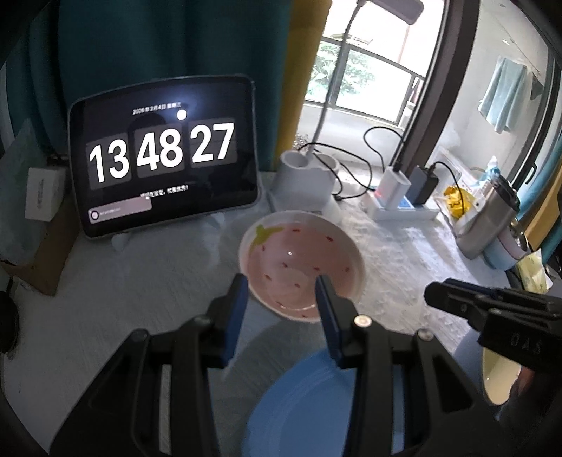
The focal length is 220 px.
the black tablet clock at (165, 155) camera distance: 21.7 centimeters
the surface at (228, 260) to the surface at (108, 175) dist: 17.9 centimeters
sensor-to-surface at (224, 262) distance: 23.4 centimeters
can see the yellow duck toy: False
